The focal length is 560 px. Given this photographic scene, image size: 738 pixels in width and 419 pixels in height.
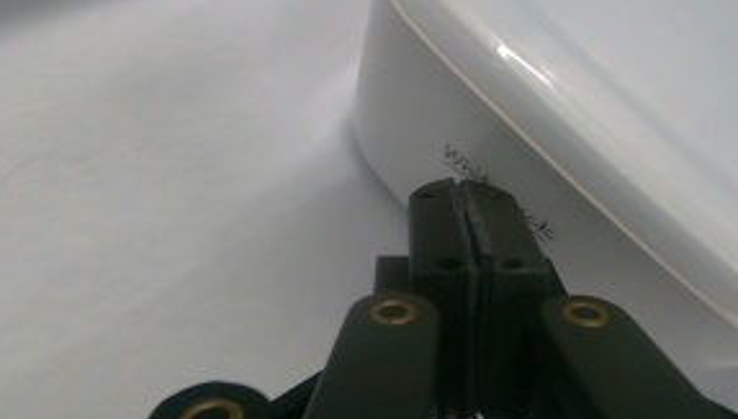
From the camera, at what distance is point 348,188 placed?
138mm

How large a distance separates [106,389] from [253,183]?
0.173ft

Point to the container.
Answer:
(669, 98)

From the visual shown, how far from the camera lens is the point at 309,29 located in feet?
0.52

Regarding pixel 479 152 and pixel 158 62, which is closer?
pixel 479 152

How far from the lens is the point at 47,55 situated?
141 mm

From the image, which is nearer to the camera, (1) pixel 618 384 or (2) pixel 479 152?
(1) pixel 618 384

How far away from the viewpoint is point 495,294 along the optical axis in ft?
0.27

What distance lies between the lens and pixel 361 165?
14.2 centimetres

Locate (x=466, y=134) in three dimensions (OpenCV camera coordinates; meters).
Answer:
(0.018, -0.013, 0.101)

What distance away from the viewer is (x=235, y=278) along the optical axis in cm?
12.3

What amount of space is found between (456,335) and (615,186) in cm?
3.3

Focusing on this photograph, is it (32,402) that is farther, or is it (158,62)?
(158,62)

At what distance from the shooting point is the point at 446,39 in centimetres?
8.8

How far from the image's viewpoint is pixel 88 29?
0.15 m

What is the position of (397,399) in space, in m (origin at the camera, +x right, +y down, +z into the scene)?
(0.003, 0.021, 0.060)

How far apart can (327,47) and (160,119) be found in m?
0.05
